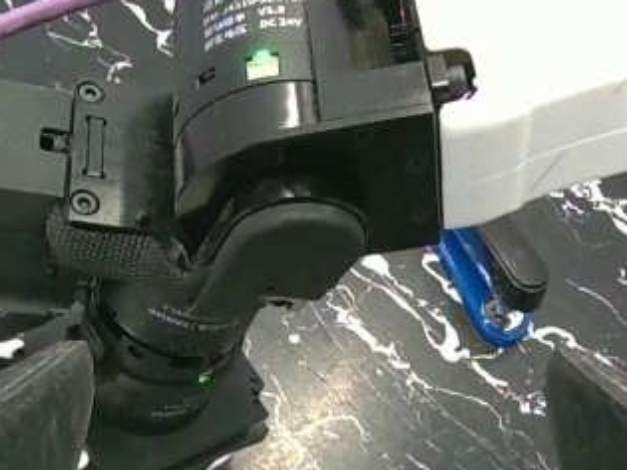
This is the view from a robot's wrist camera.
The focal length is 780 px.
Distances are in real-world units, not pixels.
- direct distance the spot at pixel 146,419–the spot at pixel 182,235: 109 millimeters
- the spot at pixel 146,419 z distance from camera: 288 millimeters
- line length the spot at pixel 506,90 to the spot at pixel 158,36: 483 millimeters
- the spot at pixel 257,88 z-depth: 178 millimeters
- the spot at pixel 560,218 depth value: 568 millimeters
